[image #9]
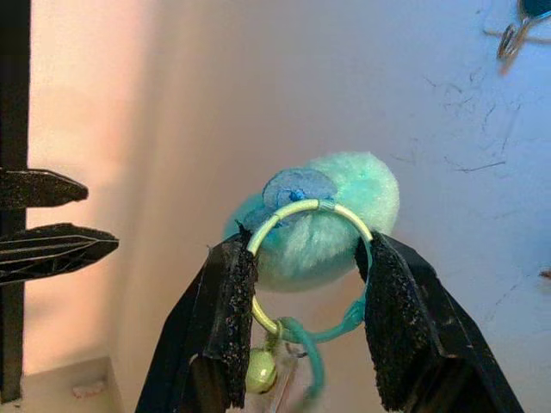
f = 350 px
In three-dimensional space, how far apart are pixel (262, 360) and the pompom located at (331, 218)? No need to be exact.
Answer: 2 inches
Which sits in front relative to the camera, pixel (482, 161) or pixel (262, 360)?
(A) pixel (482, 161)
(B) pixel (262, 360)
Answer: (B)
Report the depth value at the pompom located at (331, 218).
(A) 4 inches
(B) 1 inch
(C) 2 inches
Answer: (A)
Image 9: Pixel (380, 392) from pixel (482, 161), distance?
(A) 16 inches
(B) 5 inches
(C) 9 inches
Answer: (B)
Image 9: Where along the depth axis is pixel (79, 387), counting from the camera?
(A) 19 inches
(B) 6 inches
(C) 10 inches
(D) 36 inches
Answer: (D)
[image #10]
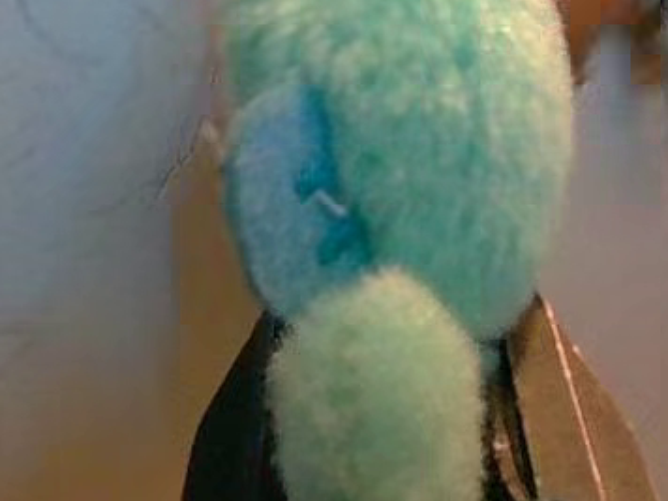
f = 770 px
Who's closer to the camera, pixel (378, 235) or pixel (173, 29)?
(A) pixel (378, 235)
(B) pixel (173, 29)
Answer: (A)
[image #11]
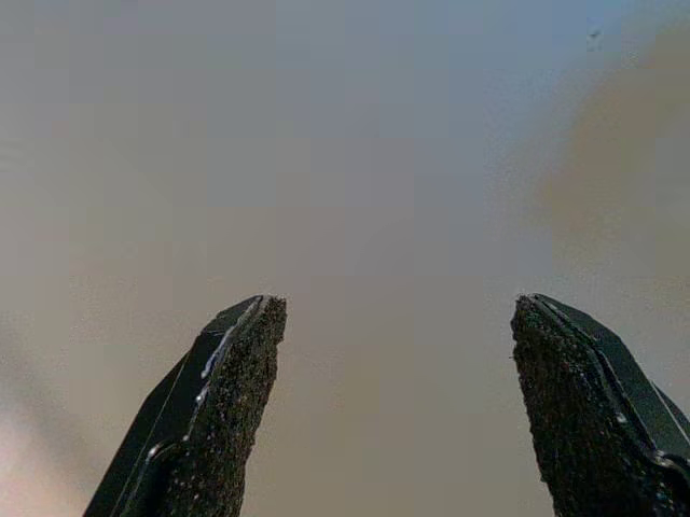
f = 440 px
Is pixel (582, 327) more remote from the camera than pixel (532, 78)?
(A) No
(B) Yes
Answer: (A)
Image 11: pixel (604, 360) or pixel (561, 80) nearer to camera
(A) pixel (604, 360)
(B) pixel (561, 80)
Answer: (A)
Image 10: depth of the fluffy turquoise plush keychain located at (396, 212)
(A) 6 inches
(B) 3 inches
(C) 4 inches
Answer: (B)
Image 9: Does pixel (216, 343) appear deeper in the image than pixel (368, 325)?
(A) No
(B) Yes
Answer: (A)
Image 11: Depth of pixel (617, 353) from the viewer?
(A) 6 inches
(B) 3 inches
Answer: (B)
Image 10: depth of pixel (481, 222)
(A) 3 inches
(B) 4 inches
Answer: (A)
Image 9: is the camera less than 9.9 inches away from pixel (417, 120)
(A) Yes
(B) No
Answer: (A)
